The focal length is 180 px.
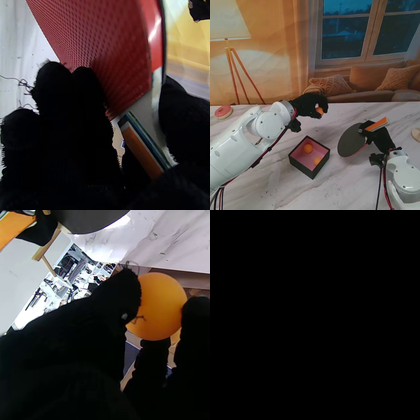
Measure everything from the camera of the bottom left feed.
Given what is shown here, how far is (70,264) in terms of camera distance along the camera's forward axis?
3.65 meters

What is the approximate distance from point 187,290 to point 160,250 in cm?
19.4

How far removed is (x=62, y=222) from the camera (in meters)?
0.23

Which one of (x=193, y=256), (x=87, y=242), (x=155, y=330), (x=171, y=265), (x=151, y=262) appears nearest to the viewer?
(x=155, y=330)

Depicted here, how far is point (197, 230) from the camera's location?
0.34 meters

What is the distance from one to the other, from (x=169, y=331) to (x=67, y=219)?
185mm

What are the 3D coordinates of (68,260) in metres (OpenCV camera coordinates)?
(-0.667, -1.033, 3.609)

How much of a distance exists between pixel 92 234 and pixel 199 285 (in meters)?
0.40

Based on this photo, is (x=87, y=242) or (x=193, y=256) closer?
(x=193, y=256)

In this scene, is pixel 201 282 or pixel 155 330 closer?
pixel 155 330

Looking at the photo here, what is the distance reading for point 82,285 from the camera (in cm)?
399.6

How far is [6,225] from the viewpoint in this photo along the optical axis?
223 millimetres

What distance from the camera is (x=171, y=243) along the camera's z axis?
0.42 metres

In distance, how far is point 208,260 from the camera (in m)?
0.39

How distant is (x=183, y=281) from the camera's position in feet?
2.02

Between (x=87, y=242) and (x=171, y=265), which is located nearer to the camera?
(x=171, y=265)

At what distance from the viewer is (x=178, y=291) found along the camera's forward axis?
11.1 cm

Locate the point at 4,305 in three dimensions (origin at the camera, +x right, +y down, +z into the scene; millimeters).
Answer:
(-527, -47, 1038)

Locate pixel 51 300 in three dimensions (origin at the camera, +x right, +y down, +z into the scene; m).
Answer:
(-0.905, -0.245, 3.257)

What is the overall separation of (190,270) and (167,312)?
42.9cm

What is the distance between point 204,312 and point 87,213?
18.6 centimetres

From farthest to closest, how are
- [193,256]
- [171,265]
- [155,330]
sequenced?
[171,265], [193,256], [155,330]
